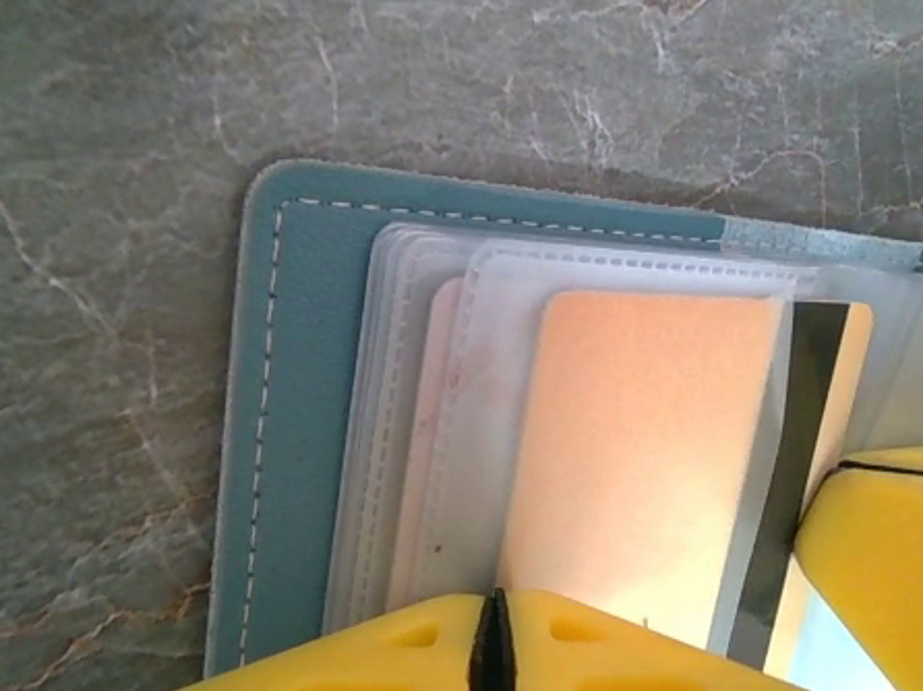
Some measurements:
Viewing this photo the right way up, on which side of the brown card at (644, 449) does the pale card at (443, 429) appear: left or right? left
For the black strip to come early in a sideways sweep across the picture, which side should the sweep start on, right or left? right
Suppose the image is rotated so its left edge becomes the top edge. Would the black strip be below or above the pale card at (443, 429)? below
